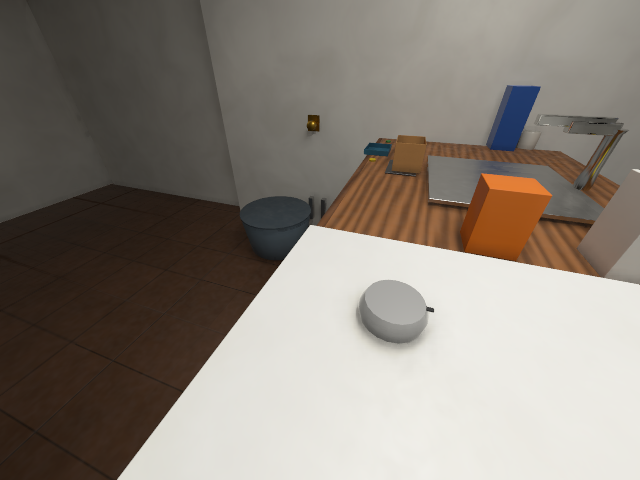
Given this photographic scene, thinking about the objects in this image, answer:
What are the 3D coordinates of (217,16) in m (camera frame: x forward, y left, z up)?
(1.844, 0.755, 1.647)

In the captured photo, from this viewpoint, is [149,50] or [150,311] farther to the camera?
[149,50]

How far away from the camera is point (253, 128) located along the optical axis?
2213 millimetres

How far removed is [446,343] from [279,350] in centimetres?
18.9

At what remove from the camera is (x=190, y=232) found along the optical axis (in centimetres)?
243.9

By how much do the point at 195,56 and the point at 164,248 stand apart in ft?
5.58

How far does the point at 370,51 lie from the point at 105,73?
2.74m

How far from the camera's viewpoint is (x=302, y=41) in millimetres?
1750

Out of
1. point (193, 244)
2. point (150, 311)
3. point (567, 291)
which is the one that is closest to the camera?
point (567, 291)

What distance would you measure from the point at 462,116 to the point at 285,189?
5.033 ft

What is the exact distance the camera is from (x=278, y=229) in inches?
73.35

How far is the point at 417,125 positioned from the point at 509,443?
193.6 centimetres

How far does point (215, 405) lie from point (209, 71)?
2.71 m

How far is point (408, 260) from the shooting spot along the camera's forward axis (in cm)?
41.2

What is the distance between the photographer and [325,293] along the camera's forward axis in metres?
0.35

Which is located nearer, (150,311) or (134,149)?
(150,311)

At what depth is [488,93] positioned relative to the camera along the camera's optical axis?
156.7 centimetres

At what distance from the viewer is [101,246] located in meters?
2.24

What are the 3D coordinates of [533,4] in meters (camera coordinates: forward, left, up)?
(1.321, -1.127, 1.243)

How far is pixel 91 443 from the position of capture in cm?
105.0

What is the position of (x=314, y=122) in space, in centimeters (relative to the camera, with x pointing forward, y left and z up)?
(196.3, 4.3, 92.1)

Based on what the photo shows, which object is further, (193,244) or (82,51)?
(82,51)

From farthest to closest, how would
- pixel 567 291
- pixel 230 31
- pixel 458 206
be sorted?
pixel 230 31, pixel 458 206, pixel 567 291
